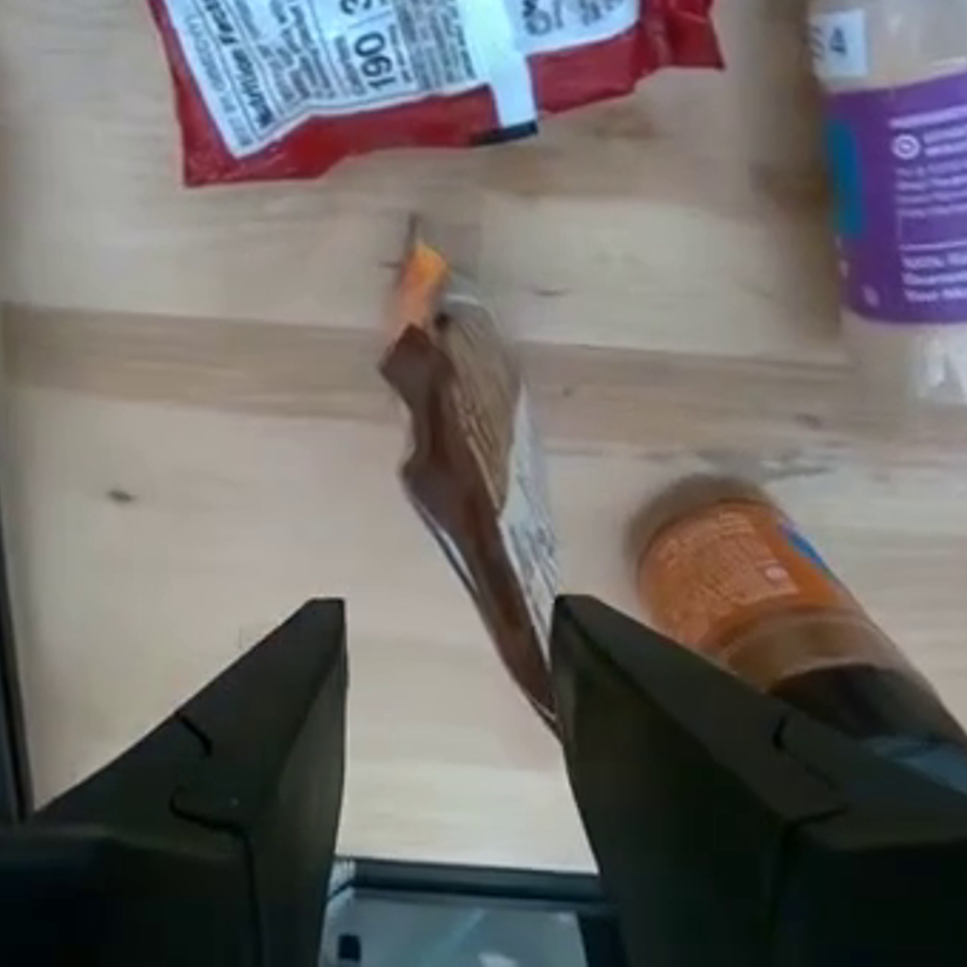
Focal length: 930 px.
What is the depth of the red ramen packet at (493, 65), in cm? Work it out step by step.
True size ≈ 11.5 cm
Edge pixels: (169, 65), (720, 65)
Size in pixels = 720 - 169 = 551 px
Distance from the camera = focal length × true size / size in pixels = 930 × 11.5 / 551 = 19.4 cm
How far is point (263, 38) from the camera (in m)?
0.18
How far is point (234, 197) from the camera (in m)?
0.23
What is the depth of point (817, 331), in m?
0.23
